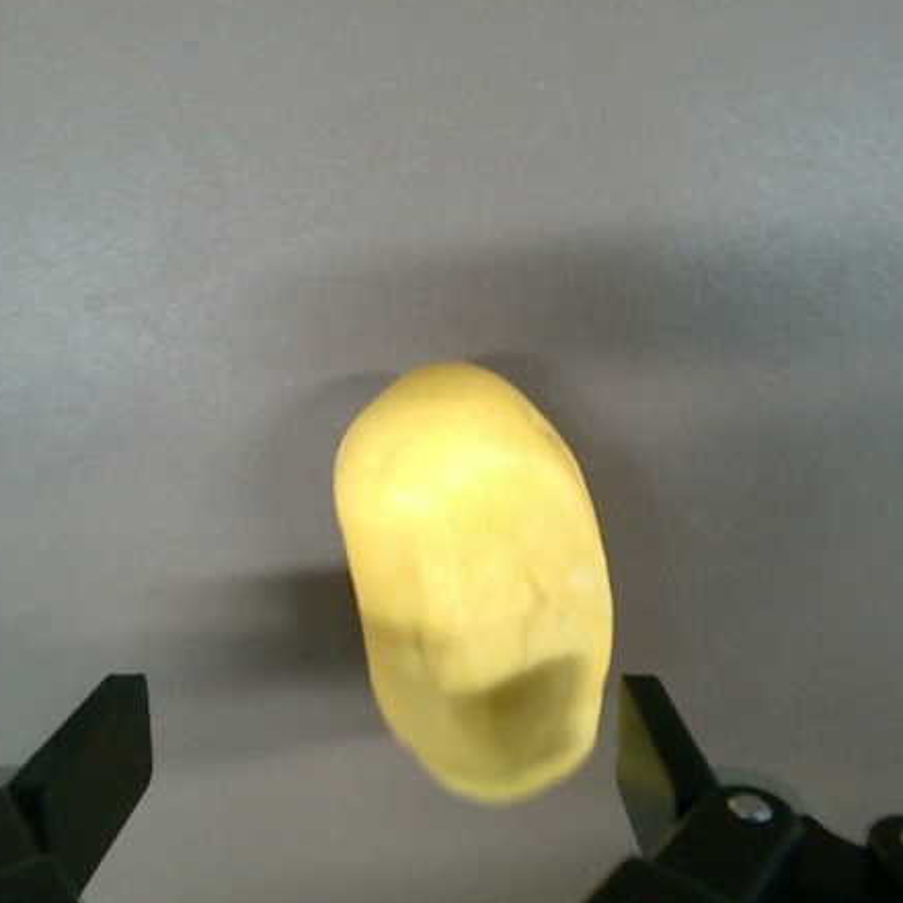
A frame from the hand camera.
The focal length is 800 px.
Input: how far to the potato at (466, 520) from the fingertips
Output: around 5.2 cm
